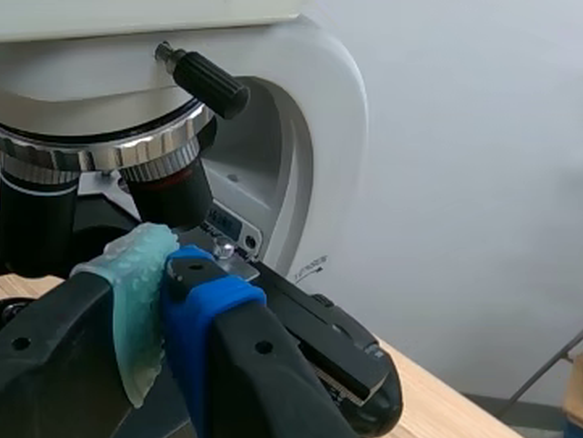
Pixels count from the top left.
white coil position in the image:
No white coil visible
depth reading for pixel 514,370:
57.4 in
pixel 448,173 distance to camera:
50.3 in
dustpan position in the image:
Not in this picture
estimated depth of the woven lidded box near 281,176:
Not in the image
